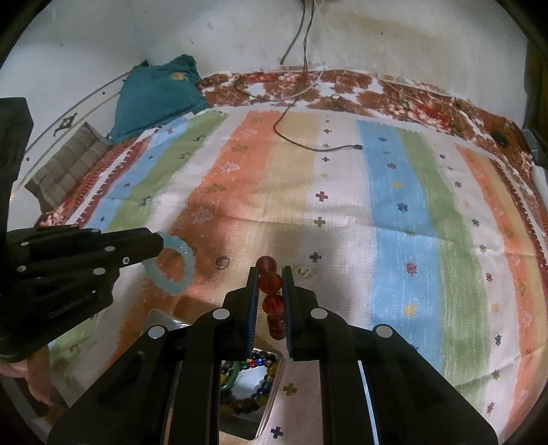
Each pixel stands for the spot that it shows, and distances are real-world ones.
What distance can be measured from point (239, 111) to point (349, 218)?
1.627 ft

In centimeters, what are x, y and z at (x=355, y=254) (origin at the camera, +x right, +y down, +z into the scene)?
(11.0, 4.1, 26.6)

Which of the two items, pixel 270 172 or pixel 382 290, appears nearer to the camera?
pixel 382 290

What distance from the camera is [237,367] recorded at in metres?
0.193

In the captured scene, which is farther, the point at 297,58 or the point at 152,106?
the point at 297,58

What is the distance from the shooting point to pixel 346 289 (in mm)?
242

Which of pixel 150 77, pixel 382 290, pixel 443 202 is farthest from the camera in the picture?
pixel 150 77

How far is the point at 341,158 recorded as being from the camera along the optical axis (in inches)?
15.88

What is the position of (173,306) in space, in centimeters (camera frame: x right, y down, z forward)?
(-13.1, 10.9, 24.1)

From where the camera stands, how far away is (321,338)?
69mm

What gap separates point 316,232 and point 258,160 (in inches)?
8.22

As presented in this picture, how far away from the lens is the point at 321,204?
32.9cm

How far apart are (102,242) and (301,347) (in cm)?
13.3

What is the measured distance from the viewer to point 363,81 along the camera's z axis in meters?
0.622

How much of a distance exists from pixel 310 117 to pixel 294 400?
0.606 metres

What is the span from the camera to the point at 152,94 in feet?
2.041

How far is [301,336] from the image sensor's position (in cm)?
7.0

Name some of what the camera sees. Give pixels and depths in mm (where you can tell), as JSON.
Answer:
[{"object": "open jewelry tray", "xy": [274, 376], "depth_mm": 181}, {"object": "red bead bracelet", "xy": [272, 294]}]
